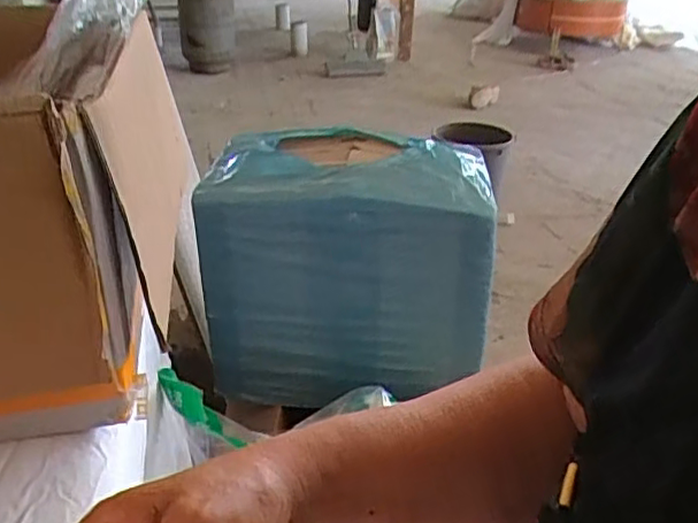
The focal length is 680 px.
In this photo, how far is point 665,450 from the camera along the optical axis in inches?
8.55

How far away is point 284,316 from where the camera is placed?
100.0 centimetres

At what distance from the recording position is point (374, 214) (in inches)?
36.01

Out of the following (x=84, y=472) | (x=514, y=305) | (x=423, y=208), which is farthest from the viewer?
(x=514, y=305)

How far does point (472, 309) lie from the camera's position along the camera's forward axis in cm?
97.8

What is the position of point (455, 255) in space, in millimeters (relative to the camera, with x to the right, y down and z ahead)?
(148, -8, 943)

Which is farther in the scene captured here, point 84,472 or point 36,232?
point 84,472

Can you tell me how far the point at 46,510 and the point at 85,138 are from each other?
0.700 feet

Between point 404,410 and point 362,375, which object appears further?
point 362,375

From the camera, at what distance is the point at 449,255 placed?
942 millimetres

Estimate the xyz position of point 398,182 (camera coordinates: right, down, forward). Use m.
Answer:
(0.068, -0.109, 0.930)

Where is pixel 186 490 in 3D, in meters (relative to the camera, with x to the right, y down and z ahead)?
(-0.064, 0.090, 0.268)

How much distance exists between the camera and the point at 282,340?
3.334ft

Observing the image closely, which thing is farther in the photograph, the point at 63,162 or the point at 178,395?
the point at 178,395

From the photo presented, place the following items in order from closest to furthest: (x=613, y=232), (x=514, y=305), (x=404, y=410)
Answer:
1. (x=613, y=232)
2. (x=404, y=410)
3. (x=514, y=305)

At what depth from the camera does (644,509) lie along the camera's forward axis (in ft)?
0.692

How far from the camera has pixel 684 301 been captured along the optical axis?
233 millimetres

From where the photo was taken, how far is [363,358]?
101.0 cm

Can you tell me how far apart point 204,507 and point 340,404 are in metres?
0.629

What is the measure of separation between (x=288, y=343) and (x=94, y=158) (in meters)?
0.665

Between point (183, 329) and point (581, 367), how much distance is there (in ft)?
4.063

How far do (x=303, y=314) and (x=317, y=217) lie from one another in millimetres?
157

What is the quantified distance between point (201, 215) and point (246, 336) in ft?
0.689
